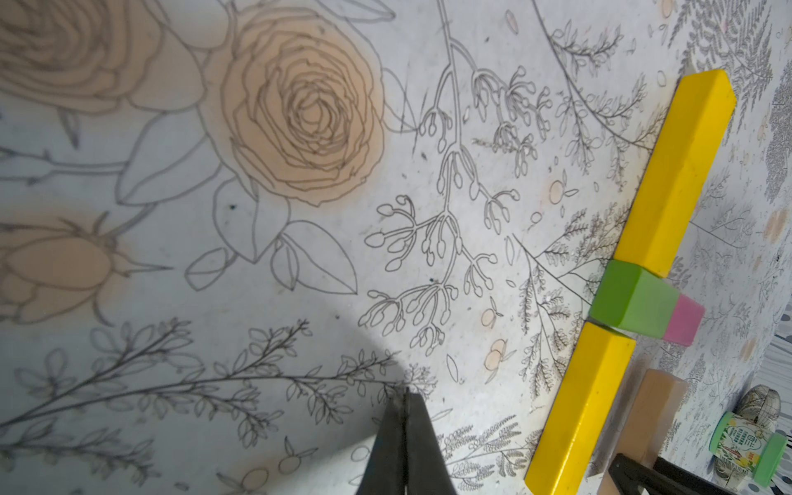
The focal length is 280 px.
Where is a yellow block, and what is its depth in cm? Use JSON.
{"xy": [603, 351], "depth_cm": 13.5}
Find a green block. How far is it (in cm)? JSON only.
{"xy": [633, 305], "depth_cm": 13.5}
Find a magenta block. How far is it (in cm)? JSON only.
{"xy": [689, 325], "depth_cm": 18.4}
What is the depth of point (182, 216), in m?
0.057
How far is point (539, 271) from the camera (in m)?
0.118
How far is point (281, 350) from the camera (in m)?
0.073
